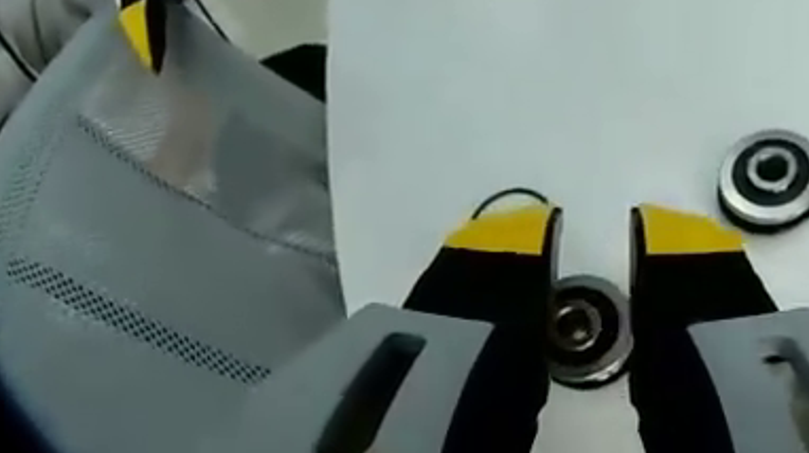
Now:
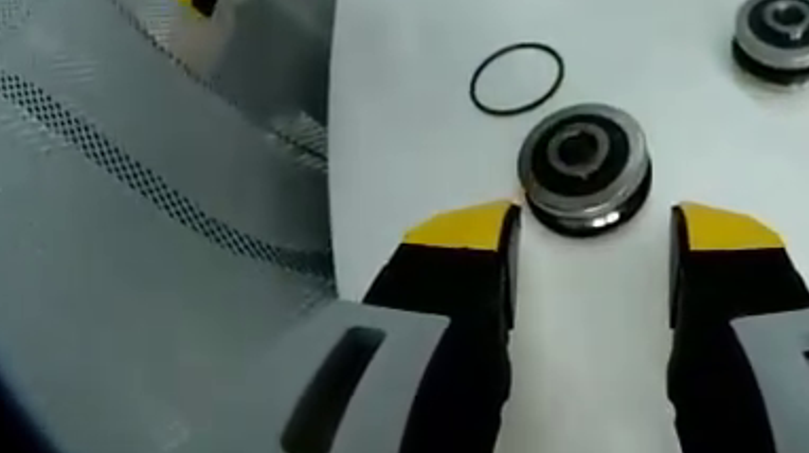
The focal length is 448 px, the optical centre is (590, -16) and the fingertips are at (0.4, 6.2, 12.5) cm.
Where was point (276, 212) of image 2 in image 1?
[291, 331]
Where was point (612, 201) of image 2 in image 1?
[608, 368]
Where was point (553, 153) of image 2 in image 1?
[554, 328]
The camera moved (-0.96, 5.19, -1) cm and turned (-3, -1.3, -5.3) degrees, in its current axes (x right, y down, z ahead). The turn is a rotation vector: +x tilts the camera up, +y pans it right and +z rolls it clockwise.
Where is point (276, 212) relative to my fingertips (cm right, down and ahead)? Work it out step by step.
In image 1: (291, 331)
Lens distortion: too large to triangulate
Depth ≈ 16.3 cm
Right of the camera ≈ -15.9 cm
Down from the camera ≈ 11.5 cm
From the fingertips = (right, down, depth) − fingertips = (-15.9, 11.5, 16.3) − (0.4, 6.2, 12.5) = (-16.3, 5.3, 3.8) cm
If I closed now, would that point be between the fingertips? no
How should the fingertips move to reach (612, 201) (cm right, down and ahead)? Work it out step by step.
In image 1: (608, 368)
Lens distortion: too large to triangulate
Depth ≈ 11.8 cm
Right of the camera ≈ 0.6 cm
Down from the camera ≈ 6.2 cm
From the fingertips = (right, down, depth) − fingertips = (0.6, 6.2, 11.8) − (0.4, 6.2, 12.5) = (0.2, 0.0, -0.7) cm
If I closed now, would that point be between the fingertips? yes
